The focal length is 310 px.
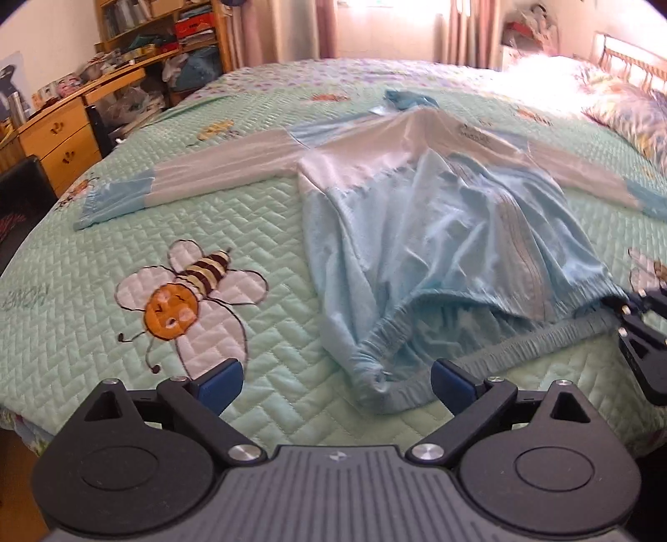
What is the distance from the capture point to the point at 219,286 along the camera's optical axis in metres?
0.268

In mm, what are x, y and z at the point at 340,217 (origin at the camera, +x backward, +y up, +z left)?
(-300, 70, -3)

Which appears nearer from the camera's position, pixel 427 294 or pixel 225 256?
pixel 427 294

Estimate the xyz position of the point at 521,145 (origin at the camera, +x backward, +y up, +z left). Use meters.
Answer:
(-0.475, 0.274, -0.349)

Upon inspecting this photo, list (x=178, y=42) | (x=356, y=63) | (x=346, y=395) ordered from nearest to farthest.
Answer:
(x=346, y=395) < (x=356, y=63) < (x=178, y=42)

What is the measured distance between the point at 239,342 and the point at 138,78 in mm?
1928

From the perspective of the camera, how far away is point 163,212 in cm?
36.3

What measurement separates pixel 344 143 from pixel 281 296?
30.1 centimetres

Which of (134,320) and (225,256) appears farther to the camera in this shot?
(225,256)

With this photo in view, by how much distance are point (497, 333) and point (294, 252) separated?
193 millimetres

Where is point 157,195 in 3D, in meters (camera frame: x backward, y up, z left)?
(-0.380, 0.134, 0.256)

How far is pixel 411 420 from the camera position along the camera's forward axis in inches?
7.30

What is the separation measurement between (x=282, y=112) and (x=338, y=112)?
0.428 feet

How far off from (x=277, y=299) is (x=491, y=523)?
23.1 cm

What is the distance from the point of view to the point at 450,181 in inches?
14.26

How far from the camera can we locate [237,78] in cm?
108.0

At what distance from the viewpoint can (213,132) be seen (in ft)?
1.824

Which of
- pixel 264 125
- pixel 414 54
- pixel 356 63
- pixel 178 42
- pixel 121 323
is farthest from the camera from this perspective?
pixel 414 54

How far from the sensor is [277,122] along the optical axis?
564mm

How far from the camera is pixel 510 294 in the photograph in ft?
0.785

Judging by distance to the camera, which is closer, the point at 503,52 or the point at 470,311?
the point at 470,311

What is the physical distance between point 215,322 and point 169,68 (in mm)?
2258

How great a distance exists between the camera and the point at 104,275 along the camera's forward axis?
0.940 feet
